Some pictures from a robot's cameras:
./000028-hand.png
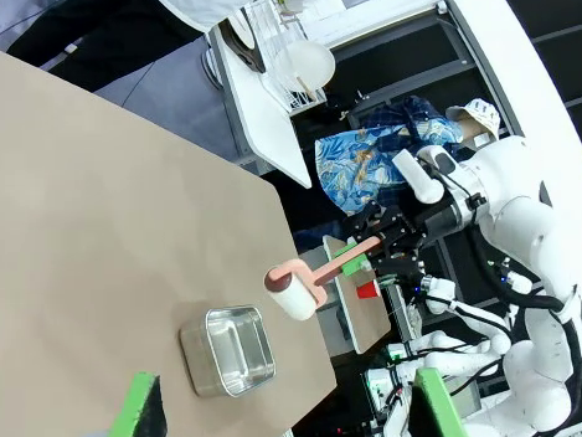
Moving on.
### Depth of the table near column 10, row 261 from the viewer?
Approximately 38.1 cm.

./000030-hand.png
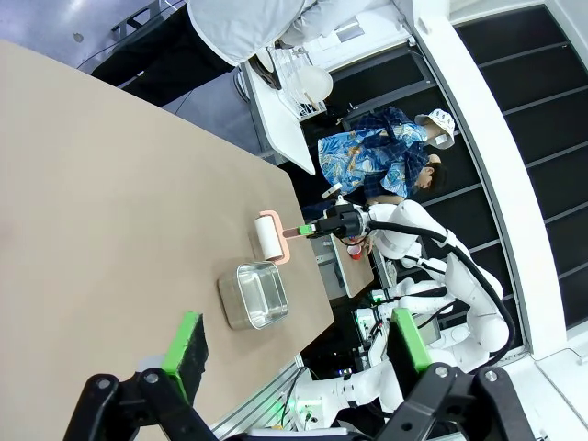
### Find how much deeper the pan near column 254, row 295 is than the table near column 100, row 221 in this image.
Approximately 25.5 cm.

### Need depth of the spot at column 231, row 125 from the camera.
Approximately 282.3 cm.

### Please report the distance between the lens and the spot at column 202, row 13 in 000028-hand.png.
Approximately 106.0 cm.

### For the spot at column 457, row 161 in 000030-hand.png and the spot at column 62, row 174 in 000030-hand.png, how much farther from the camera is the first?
Approximately 357.0 cm.

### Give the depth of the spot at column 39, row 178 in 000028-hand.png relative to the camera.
Approximately 45.9 cm.

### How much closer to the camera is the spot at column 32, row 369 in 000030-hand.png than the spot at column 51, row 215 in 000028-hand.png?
21.3 cm.

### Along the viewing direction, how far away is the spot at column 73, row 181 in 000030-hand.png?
Approximately 37.7 cm.

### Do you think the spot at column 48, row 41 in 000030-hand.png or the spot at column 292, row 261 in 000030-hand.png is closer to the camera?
The spot at column 292, row 261 in 000030-hand.png.

